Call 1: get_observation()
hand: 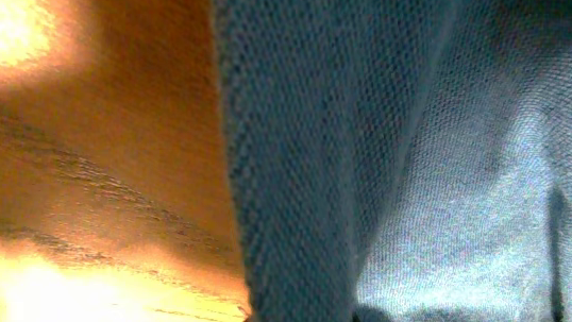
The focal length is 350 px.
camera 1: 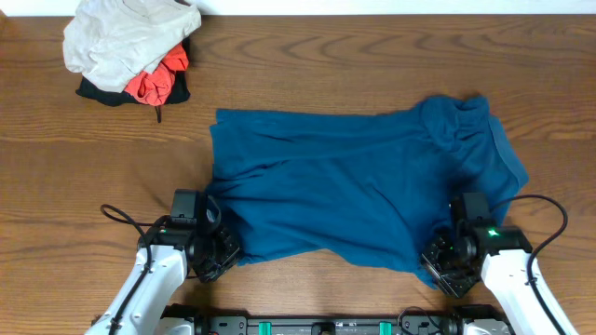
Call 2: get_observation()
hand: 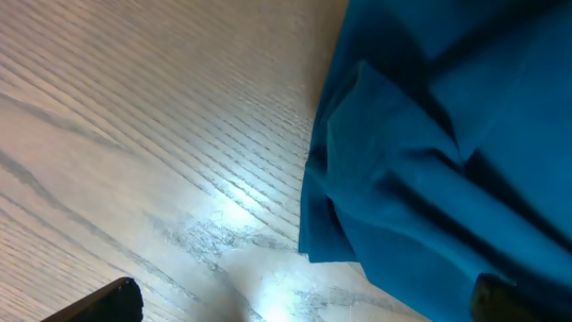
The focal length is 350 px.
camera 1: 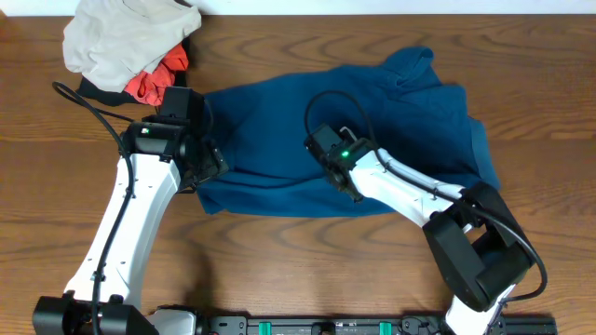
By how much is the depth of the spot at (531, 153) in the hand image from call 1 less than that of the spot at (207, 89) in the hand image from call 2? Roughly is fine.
142mm
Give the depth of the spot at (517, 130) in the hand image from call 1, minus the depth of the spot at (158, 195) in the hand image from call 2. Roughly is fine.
-163mm
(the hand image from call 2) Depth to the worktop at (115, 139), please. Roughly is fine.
237mm
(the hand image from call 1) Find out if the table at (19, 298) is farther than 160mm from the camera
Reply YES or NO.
NO
